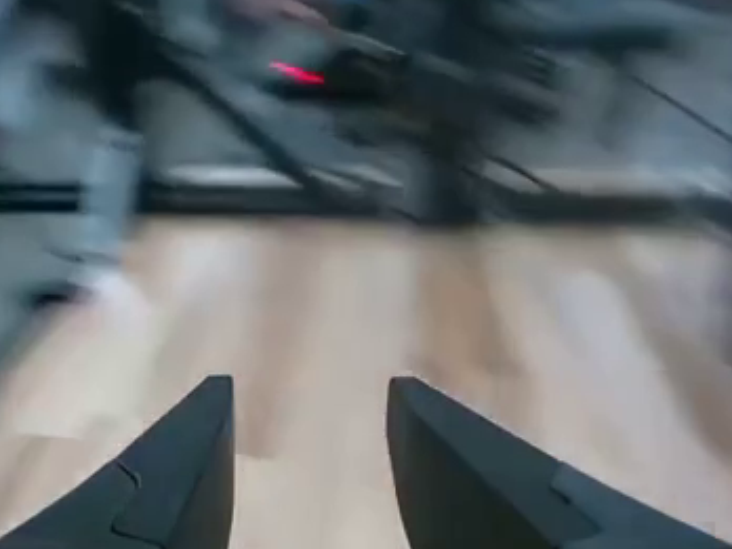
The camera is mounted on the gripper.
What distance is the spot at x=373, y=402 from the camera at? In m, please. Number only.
0.482
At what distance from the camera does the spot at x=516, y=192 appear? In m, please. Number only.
0.800
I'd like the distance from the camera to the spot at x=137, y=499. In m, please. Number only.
0.063
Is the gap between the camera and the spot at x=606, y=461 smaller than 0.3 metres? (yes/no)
No.
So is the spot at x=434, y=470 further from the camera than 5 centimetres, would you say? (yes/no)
Yes.
